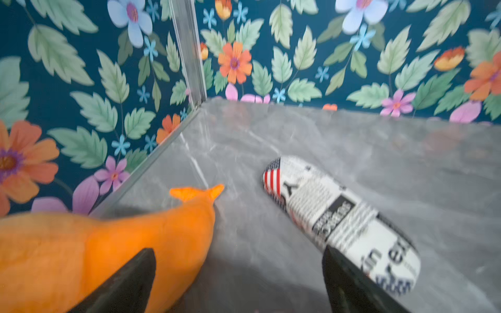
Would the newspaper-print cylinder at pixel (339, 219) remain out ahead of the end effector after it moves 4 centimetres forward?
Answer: yes
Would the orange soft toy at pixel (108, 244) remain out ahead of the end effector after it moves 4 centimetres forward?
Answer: no
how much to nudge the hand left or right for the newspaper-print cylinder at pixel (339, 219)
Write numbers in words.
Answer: right nine centimetres
